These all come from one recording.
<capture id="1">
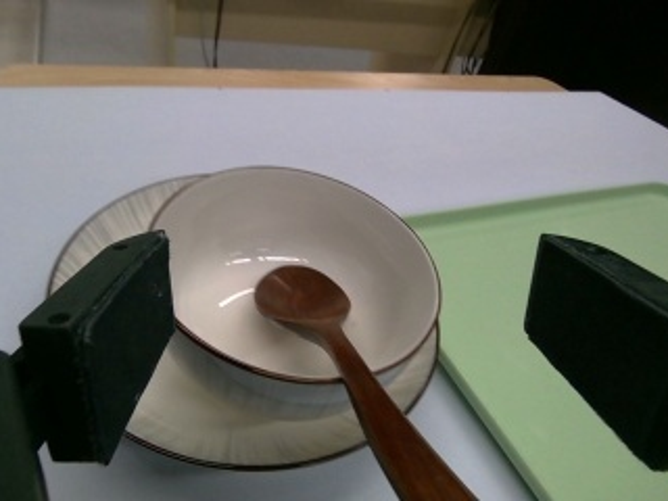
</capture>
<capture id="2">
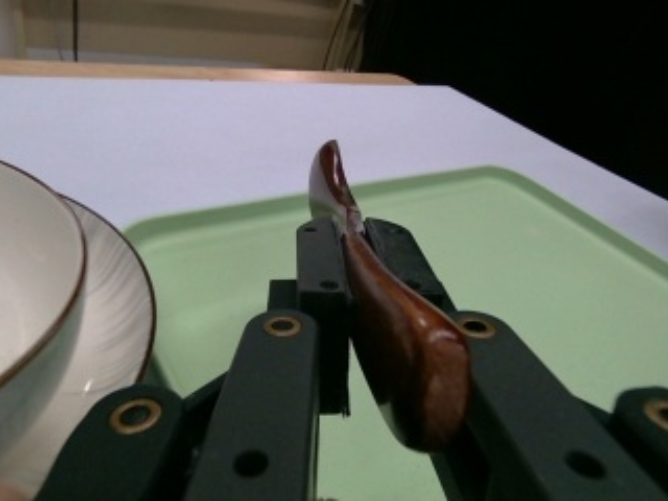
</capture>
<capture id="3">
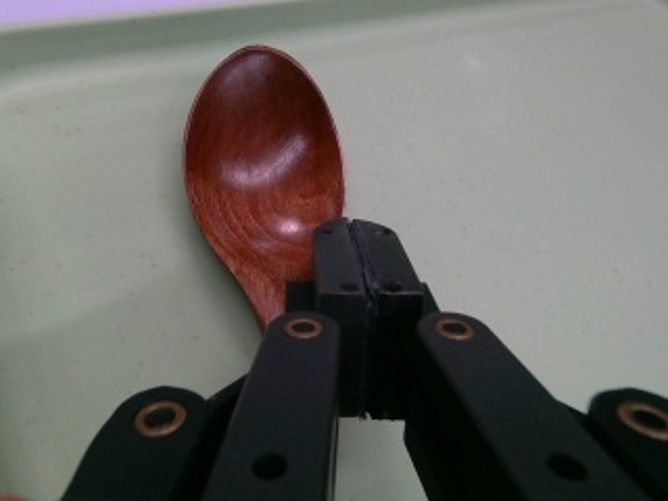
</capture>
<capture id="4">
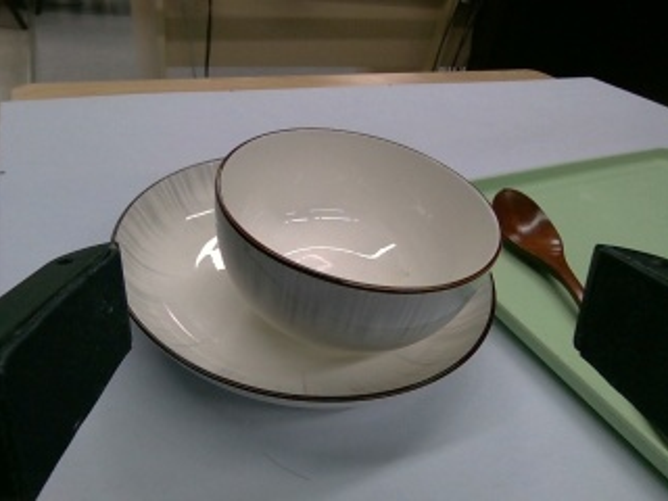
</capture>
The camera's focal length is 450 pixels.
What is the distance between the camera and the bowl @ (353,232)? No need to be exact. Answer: 231 millimeters, roughly.
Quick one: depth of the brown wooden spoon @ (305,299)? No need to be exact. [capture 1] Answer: Roughly 195 millimeters from the viewpoint.
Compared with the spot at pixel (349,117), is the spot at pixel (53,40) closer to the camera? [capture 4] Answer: No
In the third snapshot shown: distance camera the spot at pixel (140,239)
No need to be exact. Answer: About 108 millimeters from the camera.
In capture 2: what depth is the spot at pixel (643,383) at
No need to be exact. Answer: The camera is 257 millimeters from the spot at pixel (643,383).
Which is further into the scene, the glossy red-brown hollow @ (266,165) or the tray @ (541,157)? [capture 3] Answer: That's the tray.
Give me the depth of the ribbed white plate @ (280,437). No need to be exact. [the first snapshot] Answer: 179 millimeters, roughly.
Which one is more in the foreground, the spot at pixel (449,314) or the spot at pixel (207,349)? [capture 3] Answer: The spot at pixel (449,314) is closer.
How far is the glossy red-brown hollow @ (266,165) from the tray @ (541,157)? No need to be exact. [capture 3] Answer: Approximately 115 millimeters.
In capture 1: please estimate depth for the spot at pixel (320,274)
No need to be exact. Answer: It's 210 millimeters away.
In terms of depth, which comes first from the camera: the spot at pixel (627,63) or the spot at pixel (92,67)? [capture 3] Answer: The spot at pixel (92,67) is nearer.
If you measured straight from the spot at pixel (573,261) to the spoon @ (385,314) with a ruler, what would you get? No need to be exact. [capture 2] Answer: Somewhere around 319 millimeters.
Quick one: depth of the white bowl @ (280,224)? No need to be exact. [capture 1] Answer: Estimated at 219 millimeters.
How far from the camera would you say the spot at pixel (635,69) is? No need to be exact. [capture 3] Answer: Roughly 228 millimeters from the viewpoint.
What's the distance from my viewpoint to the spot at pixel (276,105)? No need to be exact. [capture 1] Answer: Estimated at 435 millimeters.
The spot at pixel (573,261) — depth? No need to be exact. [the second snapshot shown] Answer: Close to 347 millimeters.
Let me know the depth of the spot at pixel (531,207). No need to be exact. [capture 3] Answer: 159 millimeters.
